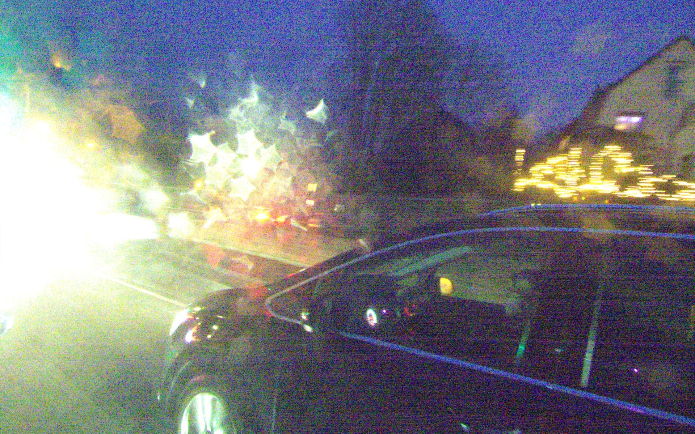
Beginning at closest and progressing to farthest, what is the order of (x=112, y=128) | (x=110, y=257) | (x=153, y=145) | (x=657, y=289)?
1. (x=657, y=289)
2. (x=110, y=257)
3. (x=112, y=128)
4. (x=153, y=145)

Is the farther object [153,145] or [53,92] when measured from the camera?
[53,92]

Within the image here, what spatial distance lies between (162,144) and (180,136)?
1.14 m

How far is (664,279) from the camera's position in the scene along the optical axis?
1142 millimetres

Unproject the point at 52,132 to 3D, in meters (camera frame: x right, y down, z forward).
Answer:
(-21.19, -6.45, 25.52)

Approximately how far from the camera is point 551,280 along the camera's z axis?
1.48 m

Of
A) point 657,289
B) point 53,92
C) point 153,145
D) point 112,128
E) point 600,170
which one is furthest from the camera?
point 53,92

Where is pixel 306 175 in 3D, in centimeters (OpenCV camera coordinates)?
(-746, -871, 6271)

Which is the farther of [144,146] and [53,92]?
[53,92]

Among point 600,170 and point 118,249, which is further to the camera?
point 600,170

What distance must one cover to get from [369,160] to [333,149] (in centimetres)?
539

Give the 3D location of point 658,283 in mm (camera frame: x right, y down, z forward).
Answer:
(969, 171, 1120)

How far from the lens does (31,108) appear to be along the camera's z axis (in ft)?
82.0

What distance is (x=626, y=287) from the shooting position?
45.8 inches

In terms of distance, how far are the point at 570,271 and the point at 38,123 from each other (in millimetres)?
33473

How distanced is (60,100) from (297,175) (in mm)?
39145

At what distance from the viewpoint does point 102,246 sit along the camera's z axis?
8.92 meters

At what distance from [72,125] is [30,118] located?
237cm

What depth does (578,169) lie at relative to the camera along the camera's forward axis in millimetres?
12721

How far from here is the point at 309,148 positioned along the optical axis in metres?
32.8

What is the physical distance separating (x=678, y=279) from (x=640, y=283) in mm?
92

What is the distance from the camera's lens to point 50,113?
993 inches

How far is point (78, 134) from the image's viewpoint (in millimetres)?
27259
